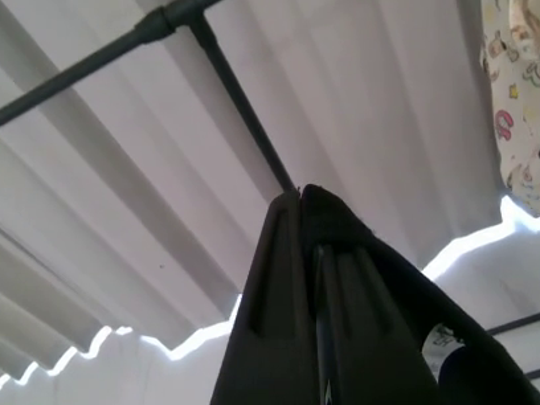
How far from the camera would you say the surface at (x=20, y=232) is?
117.4 cm.

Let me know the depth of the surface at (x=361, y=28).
90.3 cm.

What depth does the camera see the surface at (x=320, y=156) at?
110.3 cm.

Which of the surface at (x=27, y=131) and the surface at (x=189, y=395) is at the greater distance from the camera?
The surface at (x=189, y=395).

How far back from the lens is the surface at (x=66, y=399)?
161.7 cm.

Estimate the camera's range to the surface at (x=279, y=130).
106.1 cm.

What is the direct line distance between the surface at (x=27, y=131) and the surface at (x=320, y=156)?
70.3 cm.

